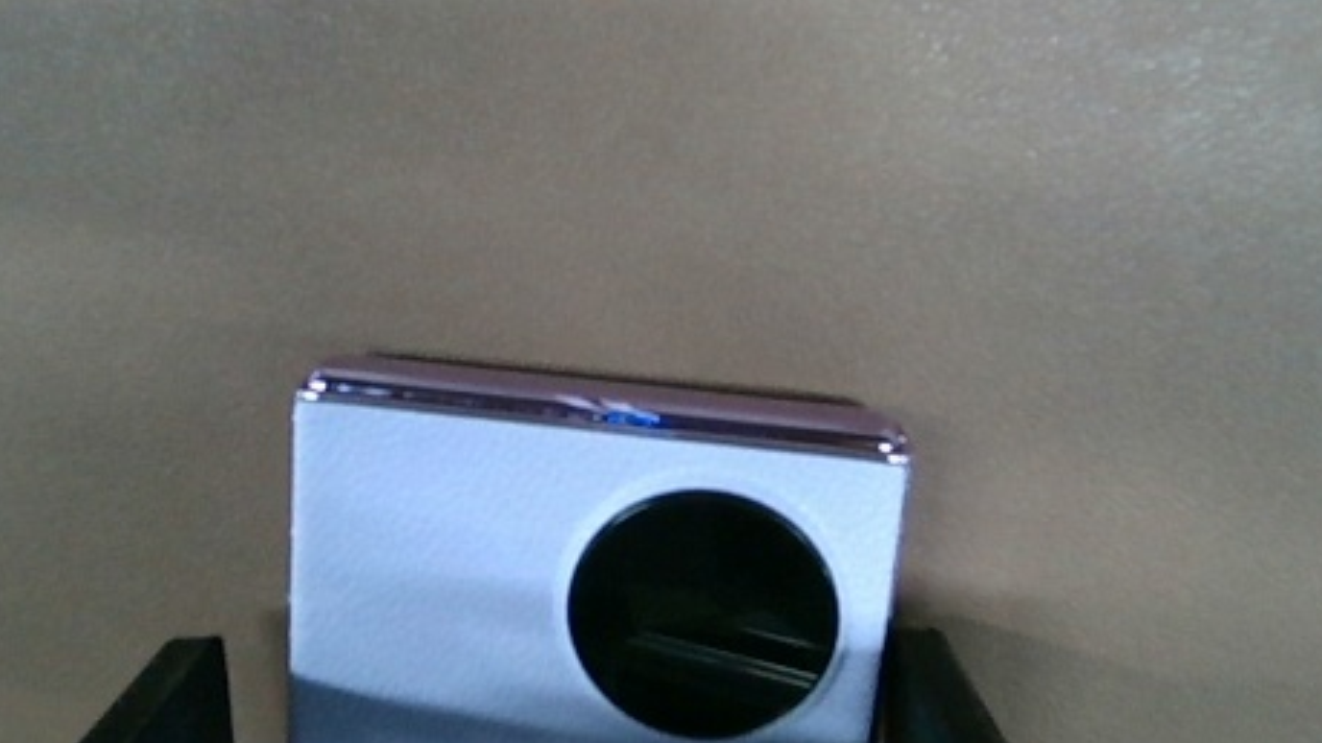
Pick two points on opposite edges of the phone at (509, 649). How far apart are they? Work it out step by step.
Real span ≈ 7.0 cm
Edges: (289, 644), (879, 659)
Span in pixels = √((879 - 289)² + (659 - 644)²) = 590 px
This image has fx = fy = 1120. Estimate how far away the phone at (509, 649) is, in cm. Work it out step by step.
Depth = focal length × real span / span in pixels = 1120 × 7.0 / 590 = 13.3 cm
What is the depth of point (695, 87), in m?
0.135
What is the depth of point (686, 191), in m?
0.138
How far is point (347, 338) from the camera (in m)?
0.145
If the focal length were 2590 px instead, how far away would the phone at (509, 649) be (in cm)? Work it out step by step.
Depth = focal length × real span / span in pixels = 2590 × 7.0 / 590 = 30.7 cm
